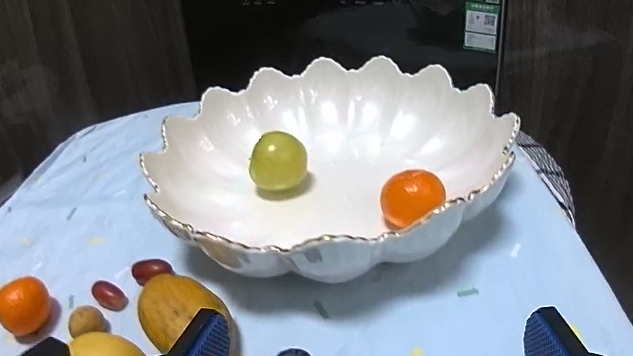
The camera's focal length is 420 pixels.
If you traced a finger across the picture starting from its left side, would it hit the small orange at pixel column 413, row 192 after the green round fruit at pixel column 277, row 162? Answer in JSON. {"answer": "yes"}
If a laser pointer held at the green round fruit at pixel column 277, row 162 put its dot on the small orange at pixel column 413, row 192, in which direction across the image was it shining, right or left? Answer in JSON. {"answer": "right"}
